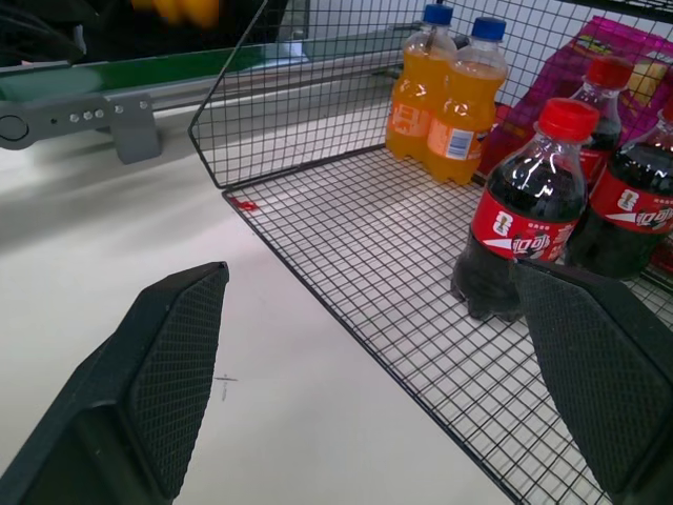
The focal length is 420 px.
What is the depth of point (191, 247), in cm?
34.1
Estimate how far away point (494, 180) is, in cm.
26.3
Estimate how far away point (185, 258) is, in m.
0.330
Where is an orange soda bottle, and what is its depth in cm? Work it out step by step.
Position in the image: (464, 121)
Edges: (448, 94), (494, 108)
Span in pixels = √((494 − 448)² + (108 − 94)²) = 48 px
Physical span ≈ 4.8 cm
Distance = focal length × physical span ÷ span in pixels = 420 × 4.8 ÷ 48 = 42.0 cm
